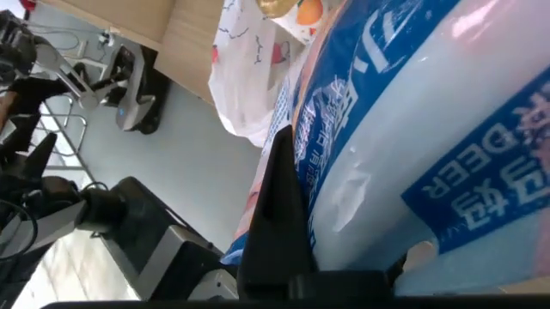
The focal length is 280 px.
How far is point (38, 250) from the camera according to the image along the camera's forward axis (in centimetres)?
40.8

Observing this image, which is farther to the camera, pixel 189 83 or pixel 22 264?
pixel 189 83

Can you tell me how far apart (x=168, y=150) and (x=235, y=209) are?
698 mm

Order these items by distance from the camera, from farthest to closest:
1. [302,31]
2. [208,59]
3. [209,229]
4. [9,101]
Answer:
1. [9,101]
2. [209,229]
3. [208,59]
4. [302,31]

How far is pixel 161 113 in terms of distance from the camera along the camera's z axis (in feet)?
6.250

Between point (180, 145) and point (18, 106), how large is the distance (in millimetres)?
1493

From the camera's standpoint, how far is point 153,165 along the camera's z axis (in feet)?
6.207

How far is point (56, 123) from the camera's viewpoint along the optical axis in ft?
9.170

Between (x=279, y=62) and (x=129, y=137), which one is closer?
(x=279, y=62)

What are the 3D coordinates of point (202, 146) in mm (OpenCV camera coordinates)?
(-427, -48, 1636)

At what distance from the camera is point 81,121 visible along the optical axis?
2.587m

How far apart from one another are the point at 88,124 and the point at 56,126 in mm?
543

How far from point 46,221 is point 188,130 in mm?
1368

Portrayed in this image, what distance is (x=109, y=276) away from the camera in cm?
216.4

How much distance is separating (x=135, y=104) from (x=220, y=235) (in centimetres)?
93.5

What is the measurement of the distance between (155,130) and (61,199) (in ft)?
5.149

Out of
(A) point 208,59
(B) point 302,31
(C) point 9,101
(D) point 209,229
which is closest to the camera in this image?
(B) point 302,31

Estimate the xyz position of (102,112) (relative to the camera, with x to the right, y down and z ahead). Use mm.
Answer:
(-1502, -371, 2410)

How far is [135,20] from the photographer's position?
65.4 centimetres

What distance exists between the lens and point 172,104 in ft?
6.075

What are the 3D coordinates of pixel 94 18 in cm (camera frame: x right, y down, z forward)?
(-39.6, -29.8, 60.3)

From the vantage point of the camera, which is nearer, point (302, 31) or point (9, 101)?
point (302, 31)

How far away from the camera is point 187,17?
0.632 metres
